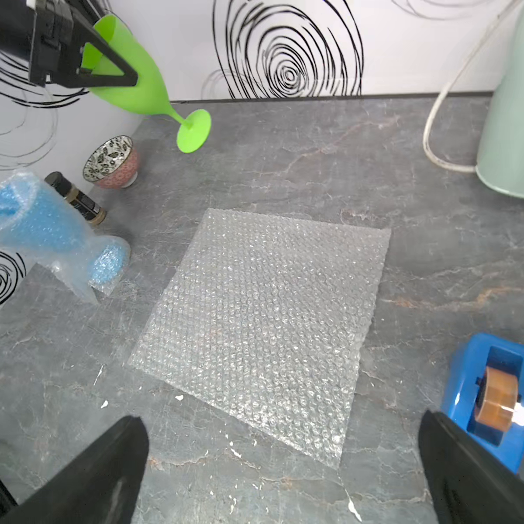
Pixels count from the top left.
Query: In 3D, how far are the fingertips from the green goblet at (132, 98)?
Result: 44.9cm
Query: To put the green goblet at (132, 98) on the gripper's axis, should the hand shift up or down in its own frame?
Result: up
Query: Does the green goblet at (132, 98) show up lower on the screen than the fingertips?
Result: no
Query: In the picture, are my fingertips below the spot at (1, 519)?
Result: no
